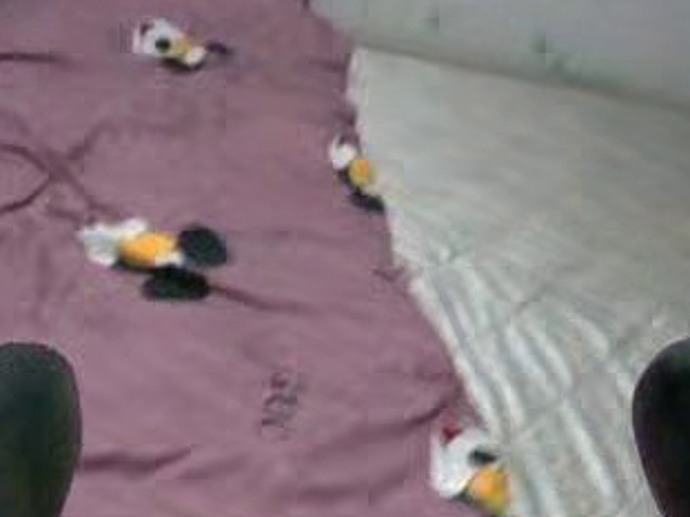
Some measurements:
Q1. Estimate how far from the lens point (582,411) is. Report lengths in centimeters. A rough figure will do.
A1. 72

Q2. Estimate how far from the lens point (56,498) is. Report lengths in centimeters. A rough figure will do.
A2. 9

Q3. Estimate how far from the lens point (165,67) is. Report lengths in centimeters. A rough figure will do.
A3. 105

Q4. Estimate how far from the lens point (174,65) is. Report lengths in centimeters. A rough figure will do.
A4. 107

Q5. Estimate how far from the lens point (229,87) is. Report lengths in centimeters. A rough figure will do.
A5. 105

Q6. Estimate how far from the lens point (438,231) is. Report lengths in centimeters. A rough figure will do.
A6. 94

